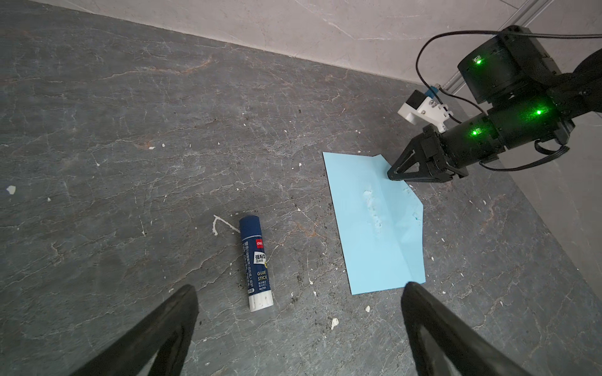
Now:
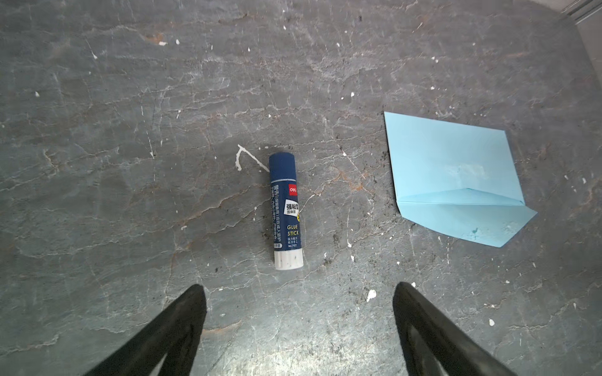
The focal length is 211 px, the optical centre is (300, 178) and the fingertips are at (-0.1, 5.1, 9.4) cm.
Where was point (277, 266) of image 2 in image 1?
[251, 309]
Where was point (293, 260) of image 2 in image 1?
[264, 300]
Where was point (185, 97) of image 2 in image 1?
[170, 185]
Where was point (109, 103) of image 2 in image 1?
[109, 198]
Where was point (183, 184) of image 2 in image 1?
[170, 253]
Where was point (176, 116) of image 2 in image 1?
[163, 200]
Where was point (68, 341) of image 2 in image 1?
out of view
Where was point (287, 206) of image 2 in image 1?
[255, 256]
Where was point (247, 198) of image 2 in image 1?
[223, 257]
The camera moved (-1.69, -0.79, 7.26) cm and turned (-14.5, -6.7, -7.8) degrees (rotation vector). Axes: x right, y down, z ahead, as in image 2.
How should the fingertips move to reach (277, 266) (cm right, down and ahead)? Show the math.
Same point in image 1: (251, 309)
Lens distortion: small, but non-square pixels can throw off triangulation
Depth ≈ 18.0 cm
Right of the camera ≈ -2.0 cm
Down from the camera ≈ 7.1 cm
From the fingertips = (right, down, depth) − fingertips = (-2.0, 7.1, 18.0) − (-0.1, 5.1, 9.4) = (-1.9, 2.0, 8.6) cm
Is that point where the fingertips would close? no
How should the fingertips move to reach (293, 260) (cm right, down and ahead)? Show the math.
Same point in image 1: (264, 300)
Lens distortion: small, but non-square pixels can throw off triangulation
Depth ≈ 17.8 cm
Right of the camera ≈ -0.6 cm
Down from the camera ≈ 6.5 cm
From the fingertips = (right, down, depth) − fingertips = (-0.6, 6.5, 17.8) − (-0.1, 5.1, 9.4) = (-0.5, 1.4, 8.4) cm
Is that point where the fingertips would close? no
